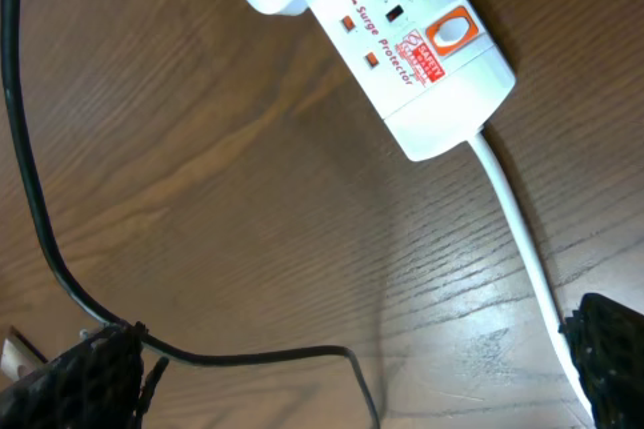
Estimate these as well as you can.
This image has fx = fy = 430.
Before approaching the white adapter at [387, 1], how far must I move horizontally and vertically to be lined up? Tell me briefly.
That's 2.2 centimetres to the right and 6.6 centimetres up.
How far in front of the tool tip does the white adapter at [387, 1] sit along the approach axis, ignoring sideways offset? Tell me briefly.
About 16.0 centimetres.
